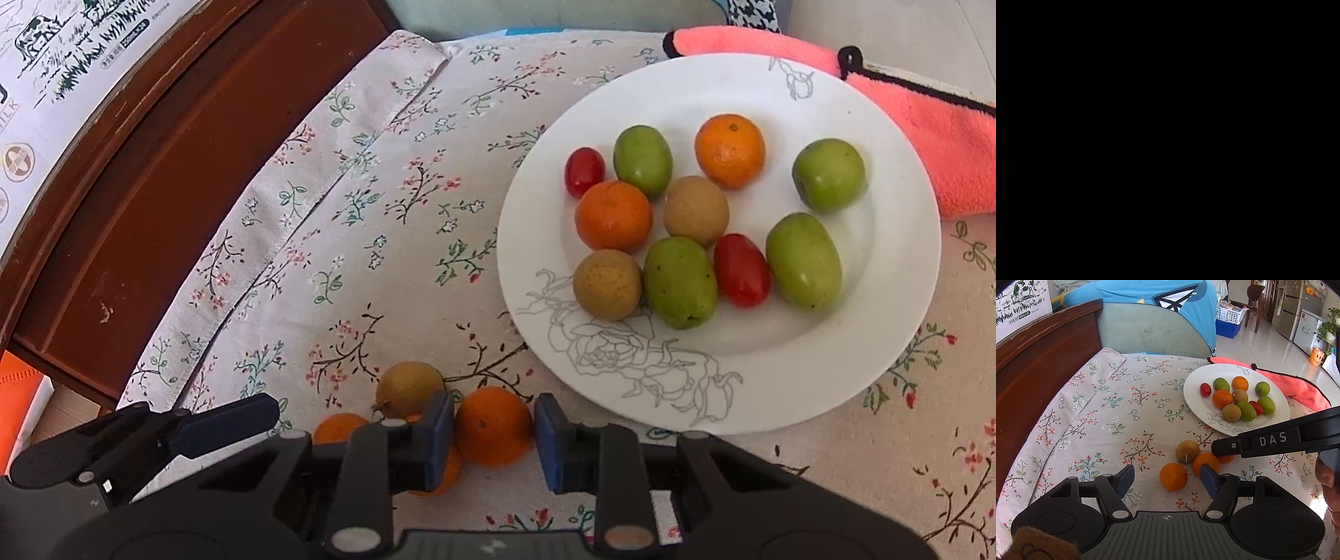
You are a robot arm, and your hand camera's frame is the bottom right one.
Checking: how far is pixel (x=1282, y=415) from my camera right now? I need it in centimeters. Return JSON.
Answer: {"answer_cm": 23.6}
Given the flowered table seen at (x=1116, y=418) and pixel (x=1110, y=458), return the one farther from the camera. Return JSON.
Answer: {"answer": "flowered table seen at (x=1116, y=418)"}
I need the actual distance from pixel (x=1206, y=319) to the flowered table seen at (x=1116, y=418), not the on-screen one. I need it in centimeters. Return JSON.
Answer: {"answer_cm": 32.1}
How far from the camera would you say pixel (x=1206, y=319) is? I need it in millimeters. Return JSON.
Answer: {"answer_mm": 325}
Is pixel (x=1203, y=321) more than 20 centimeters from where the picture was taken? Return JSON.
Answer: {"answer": true}
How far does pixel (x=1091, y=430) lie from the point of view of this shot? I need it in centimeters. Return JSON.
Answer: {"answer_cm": 23.4}
